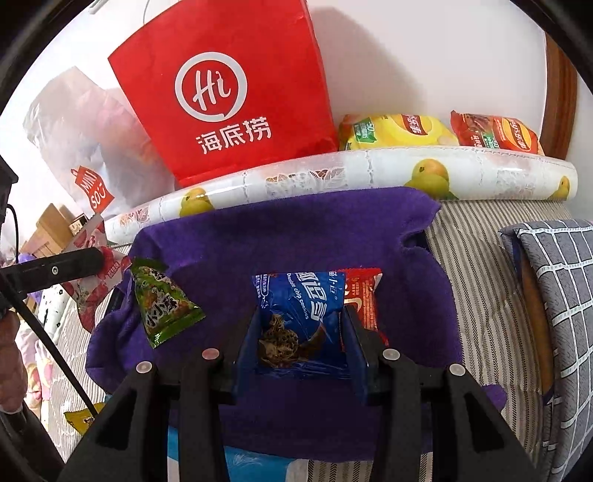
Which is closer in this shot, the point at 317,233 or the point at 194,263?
the point at 317,233

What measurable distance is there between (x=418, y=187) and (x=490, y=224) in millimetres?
103

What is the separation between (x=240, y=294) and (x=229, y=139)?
0.568ft

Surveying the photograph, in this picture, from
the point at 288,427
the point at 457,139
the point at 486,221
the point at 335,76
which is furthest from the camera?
the point at 335,76

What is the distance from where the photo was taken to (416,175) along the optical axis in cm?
18.5

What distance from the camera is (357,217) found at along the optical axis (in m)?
0.199

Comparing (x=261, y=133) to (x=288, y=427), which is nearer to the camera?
(x=288, y=427)

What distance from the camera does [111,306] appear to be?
193 millimetres

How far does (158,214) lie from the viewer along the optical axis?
246mm

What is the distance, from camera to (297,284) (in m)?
0.117

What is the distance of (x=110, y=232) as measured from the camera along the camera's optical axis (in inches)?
10.85

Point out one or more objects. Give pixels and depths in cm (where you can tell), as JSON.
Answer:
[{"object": "towel", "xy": [297, 230], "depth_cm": 22.0}, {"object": "strawberry packet", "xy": [93, 293]}, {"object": "blue cookie packet", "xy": [300, 315], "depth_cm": 11.0}, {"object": "green packet", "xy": [163, 306], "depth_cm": 17.7}, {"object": "red packet", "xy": [361, 297], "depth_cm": 15.0}]

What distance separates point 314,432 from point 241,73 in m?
0.303

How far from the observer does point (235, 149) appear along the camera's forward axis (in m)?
0.242

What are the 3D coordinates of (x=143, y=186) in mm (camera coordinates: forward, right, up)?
(274, -238, 100)

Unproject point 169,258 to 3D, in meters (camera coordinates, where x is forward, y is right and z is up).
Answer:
(0.251, -0.164, -0.008)

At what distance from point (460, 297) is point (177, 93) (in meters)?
0.343

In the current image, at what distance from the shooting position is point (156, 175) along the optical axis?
28.3 centimetres
